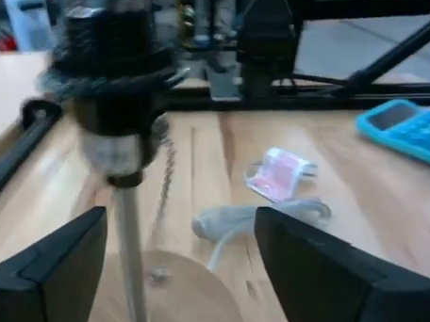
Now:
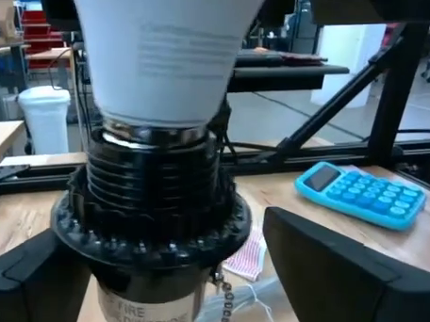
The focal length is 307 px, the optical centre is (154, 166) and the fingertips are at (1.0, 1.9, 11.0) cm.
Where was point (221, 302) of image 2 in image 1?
[241, 216]
